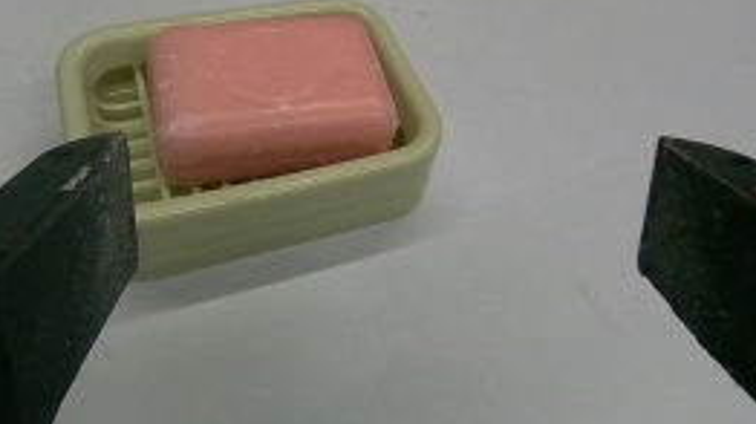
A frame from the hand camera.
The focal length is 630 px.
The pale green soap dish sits nineteen centimetres from the camera.
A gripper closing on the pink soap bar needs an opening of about seven centimetres.
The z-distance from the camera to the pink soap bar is twenty centimetres.
